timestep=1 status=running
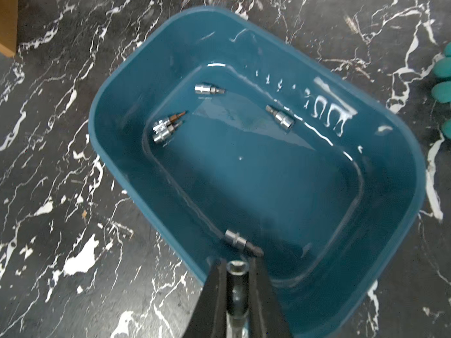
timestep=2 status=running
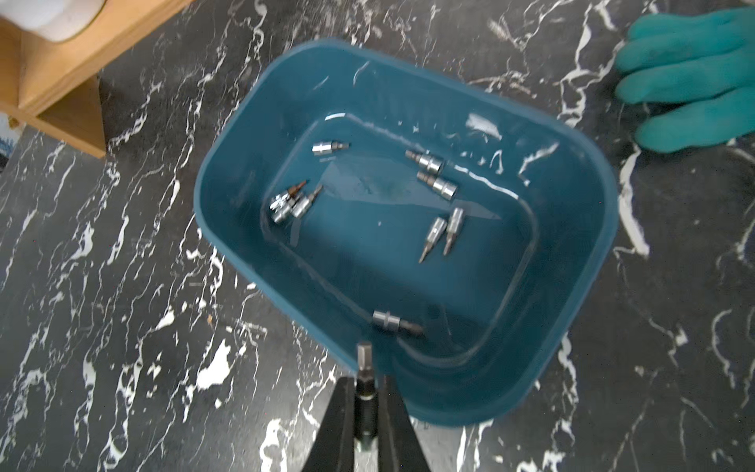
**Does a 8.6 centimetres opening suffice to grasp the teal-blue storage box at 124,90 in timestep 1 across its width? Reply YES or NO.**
NO

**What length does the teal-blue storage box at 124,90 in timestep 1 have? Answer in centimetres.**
24.9

